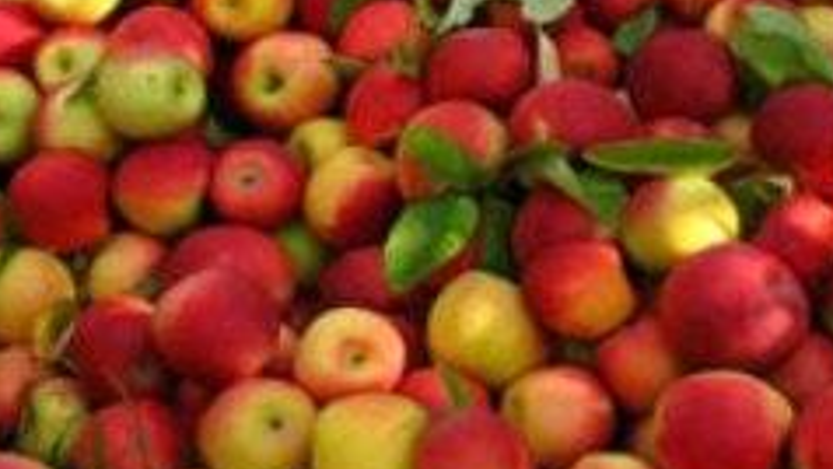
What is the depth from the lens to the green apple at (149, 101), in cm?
237.1
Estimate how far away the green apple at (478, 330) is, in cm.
208.4
